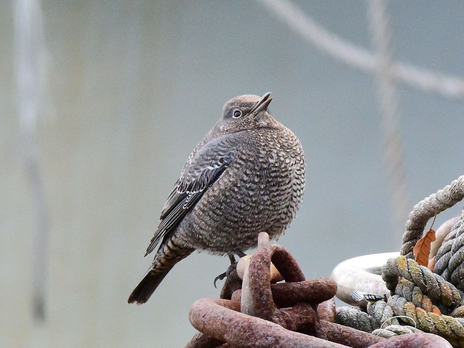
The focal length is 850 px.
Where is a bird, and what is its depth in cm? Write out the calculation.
Position in the image: (229, 190)
Endpoints: (139, 303), (283, 125)
Apparent size = sqrt((283 - 139)^2 + (303 - 125)^2) = 229 px
Actual size: about 19.5 cm
Distance from the camera = focal length * actual size / apparent size = 850 * 19.5 / 229 = 72.4 cm
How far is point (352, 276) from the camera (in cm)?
56.3
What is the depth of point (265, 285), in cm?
41.8
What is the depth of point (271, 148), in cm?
70.3
